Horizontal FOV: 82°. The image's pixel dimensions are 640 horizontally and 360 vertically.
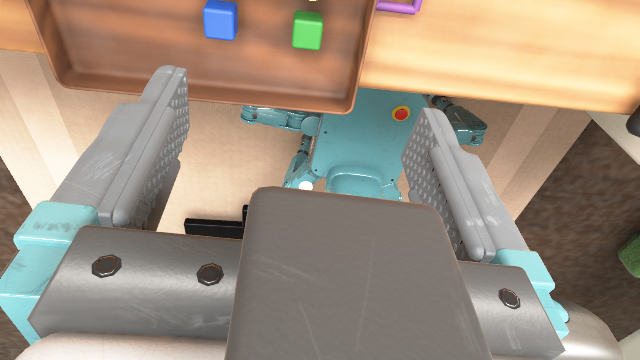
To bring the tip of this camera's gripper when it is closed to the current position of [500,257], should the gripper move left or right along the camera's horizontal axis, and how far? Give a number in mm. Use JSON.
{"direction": "right", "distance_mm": 55}

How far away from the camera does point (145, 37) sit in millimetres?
317

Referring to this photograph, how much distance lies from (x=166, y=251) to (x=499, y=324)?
6.6 cm

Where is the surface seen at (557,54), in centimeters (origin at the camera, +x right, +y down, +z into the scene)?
(22.2, -11.7, 34.2)

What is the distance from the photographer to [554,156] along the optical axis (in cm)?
141.7

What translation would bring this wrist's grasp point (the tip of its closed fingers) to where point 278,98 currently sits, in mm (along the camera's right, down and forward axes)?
(-33, -51, 192)

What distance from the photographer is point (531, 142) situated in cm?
136.1

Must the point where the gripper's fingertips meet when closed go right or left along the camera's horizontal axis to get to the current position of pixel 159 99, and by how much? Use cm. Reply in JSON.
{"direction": "left", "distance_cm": 4.7}

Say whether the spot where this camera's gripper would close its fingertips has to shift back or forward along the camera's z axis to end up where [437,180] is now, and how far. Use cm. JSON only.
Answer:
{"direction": "back", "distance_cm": 2.5}

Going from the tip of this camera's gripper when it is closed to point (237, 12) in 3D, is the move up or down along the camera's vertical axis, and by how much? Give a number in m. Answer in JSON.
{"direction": "up", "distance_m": 0.111}

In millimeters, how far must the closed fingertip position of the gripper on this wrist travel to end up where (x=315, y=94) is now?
211

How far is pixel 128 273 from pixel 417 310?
50mm

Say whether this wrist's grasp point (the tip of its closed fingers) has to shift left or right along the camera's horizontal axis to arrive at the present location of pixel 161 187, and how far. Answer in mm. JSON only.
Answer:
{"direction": "left", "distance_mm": 46}

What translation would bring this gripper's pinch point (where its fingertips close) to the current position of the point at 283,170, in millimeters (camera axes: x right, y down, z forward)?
(-135, -10, 1260)

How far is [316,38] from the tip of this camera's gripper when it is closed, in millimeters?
166

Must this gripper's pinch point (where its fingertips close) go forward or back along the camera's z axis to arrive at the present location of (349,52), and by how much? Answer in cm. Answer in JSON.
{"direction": "forward", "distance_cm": 17.6}

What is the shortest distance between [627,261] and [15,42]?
2.37 meters

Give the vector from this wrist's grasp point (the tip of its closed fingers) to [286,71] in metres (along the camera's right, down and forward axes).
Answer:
(-0.025, -0.075, 0.187)

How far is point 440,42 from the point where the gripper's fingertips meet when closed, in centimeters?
23.1

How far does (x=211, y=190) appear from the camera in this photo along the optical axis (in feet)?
4.85
